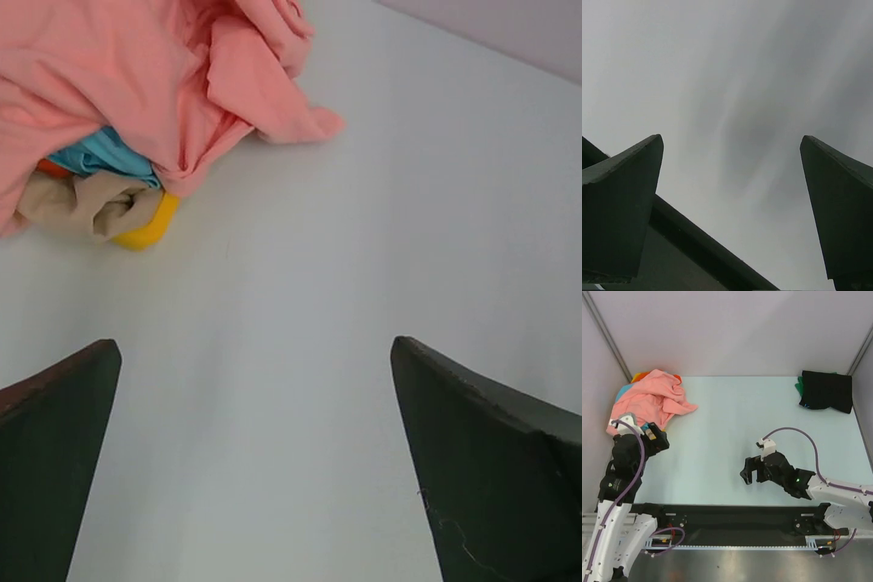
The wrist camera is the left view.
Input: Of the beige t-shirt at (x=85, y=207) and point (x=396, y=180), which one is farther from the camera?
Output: point (x=396, y=180)
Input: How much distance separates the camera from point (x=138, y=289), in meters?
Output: about 0.385 meters
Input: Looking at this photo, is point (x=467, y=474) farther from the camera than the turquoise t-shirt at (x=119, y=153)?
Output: nope
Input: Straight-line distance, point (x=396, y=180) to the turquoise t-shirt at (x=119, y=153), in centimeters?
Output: about 29.6 centimeters
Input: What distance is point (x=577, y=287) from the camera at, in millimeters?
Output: about 535 millimeters
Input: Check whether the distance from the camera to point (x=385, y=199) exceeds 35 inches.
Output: nope
